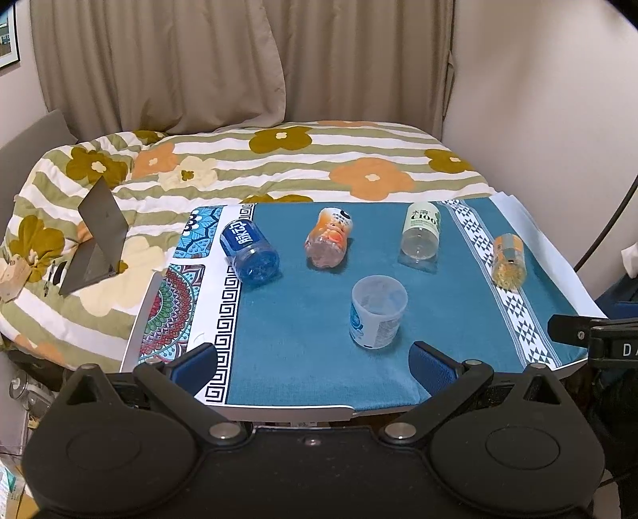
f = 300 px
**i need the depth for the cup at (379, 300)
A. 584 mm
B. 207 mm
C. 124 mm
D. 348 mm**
D

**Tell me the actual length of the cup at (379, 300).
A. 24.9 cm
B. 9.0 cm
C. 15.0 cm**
B

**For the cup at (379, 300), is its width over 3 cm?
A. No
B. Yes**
B

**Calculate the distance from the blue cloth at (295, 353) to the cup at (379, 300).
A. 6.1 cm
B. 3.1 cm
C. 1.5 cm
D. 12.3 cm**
D

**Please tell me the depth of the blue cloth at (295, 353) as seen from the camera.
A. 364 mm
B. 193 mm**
A

